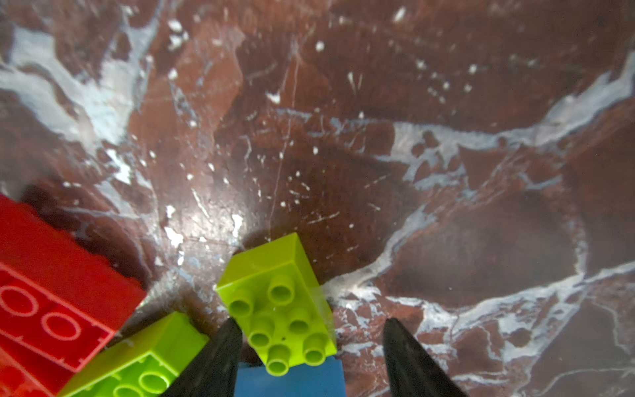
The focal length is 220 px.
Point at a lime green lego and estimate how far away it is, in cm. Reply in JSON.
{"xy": [270, 292], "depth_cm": 7.9}
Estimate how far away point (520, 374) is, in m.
0.130
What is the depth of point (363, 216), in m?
0.094
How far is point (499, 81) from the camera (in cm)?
7.6
